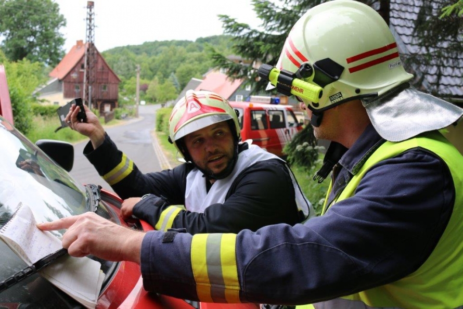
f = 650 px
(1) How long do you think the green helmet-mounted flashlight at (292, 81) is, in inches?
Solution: 6.2 in
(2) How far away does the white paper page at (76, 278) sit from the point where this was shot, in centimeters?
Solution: 129.0 cm
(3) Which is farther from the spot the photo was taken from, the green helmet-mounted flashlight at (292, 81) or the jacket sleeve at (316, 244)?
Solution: The green helmet-mounted flashlight
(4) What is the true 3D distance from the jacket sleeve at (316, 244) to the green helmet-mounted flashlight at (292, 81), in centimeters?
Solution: 42.6 cm
